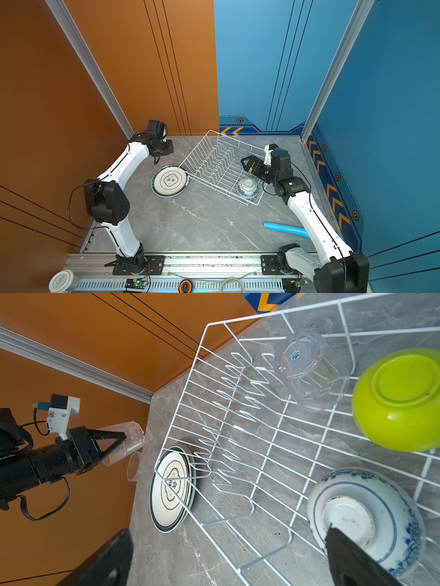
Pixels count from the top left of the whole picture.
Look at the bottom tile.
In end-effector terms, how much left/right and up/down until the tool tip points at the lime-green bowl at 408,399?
Slide 17.6 centimeters to the right and 2.5 centimeters up.
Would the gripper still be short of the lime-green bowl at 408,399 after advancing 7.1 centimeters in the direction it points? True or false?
true
